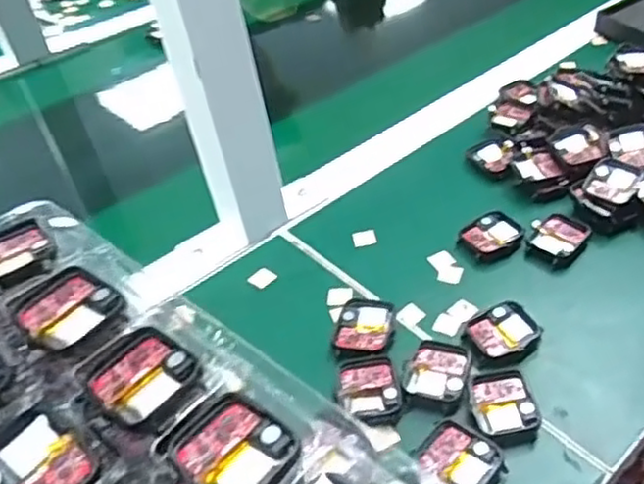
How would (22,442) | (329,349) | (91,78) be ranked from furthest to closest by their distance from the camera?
1. (91,78)
2. (329,349)
3. (22,442)

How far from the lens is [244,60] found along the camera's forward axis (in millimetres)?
455

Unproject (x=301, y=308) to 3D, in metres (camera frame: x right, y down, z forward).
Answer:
(-0.012, 0.046, 0.479)

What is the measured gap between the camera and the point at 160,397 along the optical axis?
284 mm

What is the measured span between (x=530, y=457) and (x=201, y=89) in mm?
301

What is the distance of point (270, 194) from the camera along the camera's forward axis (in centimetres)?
52.3

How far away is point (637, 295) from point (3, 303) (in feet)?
1.23

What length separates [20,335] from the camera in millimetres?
316

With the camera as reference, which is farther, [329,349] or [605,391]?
[329,349]

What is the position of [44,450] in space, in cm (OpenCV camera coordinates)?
(-10.3, 7.8, 28.0)

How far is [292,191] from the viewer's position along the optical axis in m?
0.57

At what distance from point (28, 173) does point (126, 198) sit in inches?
4.62

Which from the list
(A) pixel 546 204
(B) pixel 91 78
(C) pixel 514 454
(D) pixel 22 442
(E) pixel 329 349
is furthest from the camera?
(B) pixel 91 78

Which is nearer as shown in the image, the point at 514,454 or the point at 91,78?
the point at 514,454

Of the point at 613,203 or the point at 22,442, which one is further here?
the point at 613,203

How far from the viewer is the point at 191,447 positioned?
0.889 ft

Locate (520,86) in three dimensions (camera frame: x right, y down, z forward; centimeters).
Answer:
(19.2, -15.0, 64.0)

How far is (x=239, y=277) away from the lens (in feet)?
1.68

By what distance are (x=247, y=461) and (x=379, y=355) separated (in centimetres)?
17.9

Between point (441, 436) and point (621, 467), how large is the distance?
0.331 ft

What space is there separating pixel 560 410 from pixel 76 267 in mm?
272

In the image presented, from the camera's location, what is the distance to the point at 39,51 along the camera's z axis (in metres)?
0.82

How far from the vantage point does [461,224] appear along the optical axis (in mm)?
514
